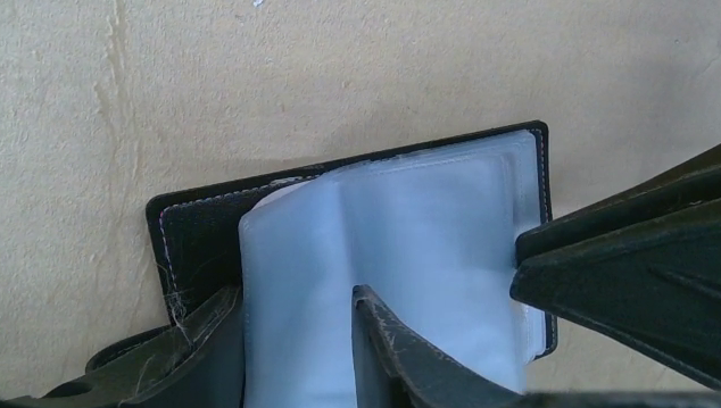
Taking the surface at 132,24 as the reference, the surface at 265,175 is farther away by 0.024 m.
The surface at 389,275 has a depth from the camera of 0.171 m.
In camera coordinates, the surface at 271,151 has a depth of 0.158 m.
